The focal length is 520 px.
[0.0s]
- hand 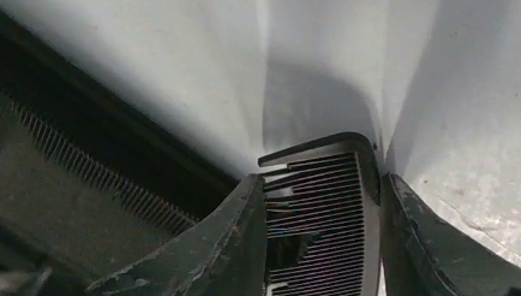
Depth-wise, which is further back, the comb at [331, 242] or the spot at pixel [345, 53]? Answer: the comb at [331, 242]
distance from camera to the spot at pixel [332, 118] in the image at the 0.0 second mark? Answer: 13.9 cm
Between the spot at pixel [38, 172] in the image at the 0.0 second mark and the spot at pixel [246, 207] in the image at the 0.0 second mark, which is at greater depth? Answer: the spot at pixel [38, 172] in the image at the 0.0 second mark
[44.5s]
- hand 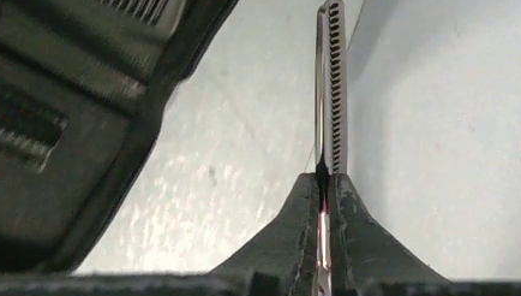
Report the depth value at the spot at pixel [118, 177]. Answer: 17.9 cm
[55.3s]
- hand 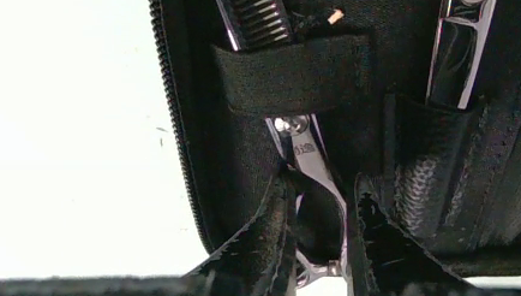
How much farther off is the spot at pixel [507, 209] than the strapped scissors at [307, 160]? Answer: 2.3 cm
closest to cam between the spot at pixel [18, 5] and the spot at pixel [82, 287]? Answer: the spot at pixel [82, 287]
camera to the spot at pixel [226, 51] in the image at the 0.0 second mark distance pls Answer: 13.7 cm
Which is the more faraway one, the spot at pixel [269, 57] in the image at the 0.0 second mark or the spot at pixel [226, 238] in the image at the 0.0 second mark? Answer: the spot at pixel [269, 57] in the image at the 0.0 second mark
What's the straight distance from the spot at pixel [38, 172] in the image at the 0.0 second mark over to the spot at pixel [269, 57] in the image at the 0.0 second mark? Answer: 9.7 cm
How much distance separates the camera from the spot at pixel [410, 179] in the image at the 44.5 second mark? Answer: 17.5 cm
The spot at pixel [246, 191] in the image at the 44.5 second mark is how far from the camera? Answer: 18.8 cm
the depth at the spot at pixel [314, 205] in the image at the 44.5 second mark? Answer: 11.6 cm
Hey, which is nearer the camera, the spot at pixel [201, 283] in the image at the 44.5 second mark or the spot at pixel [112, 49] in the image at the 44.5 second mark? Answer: the spot at pixel [201, 283] in the image at the 44.5 second mark
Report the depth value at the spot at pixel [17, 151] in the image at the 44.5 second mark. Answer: 17.6 cm
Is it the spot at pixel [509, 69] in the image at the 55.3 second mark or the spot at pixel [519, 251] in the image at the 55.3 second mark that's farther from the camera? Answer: the spot at pixel [519, 251] in the image at the 55.3 second mark
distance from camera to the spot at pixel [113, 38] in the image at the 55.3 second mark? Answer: 12.8 cm
